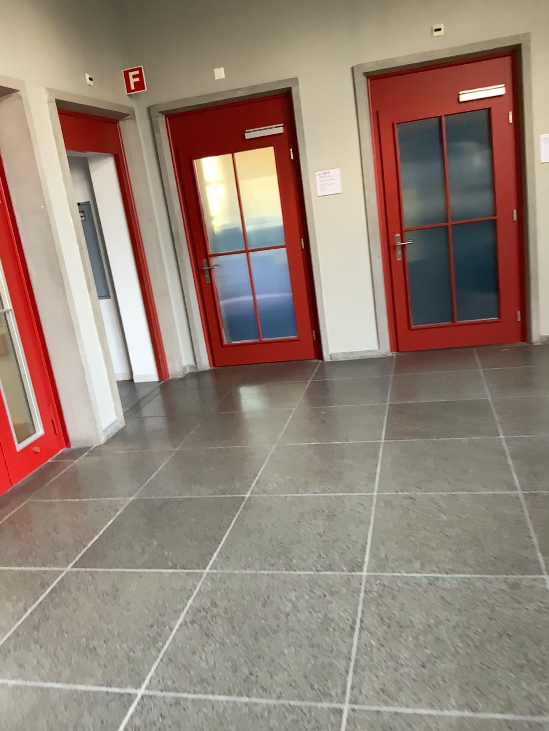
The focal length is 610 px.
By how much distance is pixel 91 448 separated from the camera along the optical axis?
432 centimetres

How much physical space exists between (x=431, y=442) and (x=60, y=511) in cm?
218

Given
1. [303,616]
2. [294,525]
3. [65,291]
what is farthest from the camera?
[65,291]

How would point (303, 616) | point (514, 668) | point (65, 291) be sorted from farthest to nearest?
point (65, 291)
point (303, 616)
point (514, 668)

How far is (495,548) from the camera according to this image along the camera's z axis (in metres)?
2.54

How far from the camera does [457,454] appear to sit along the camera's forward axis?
11.3 feet

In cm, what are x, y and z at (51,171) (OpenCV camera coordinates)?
(-149, -128, 406)

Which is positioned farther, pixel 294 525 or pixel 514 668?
pixel 294 525

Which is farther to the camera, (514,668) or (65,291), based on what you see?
(65,291)

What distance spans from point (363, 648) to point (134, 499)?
68.9 inches

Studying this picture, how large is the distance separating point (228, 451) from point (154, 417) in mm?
1077

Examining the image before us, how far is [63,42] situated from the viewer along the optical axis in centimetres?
437

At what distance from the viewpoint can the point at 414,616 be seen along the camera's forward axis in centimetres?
220

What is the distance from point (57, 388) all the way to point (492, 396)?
305 cm

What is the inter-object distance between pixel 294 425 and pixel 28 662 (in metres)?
2.35

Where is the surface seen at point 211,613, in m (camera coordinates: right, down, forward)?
(-0.25, 0.97, 2.37)

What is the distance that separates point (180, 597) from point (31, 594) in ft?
2.31

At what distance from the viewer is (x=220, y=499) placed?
3.30 m

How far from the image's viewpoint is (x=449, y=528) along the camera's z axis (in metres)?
2.72

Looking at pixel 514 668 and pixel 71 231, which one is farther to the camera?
pixel 71 231

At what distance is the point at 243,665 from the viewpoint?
6.84 ft

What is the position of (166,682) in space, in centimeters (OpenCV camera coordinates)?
(-37, 108, 206)

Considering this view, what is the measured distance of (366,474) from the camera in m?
3.37
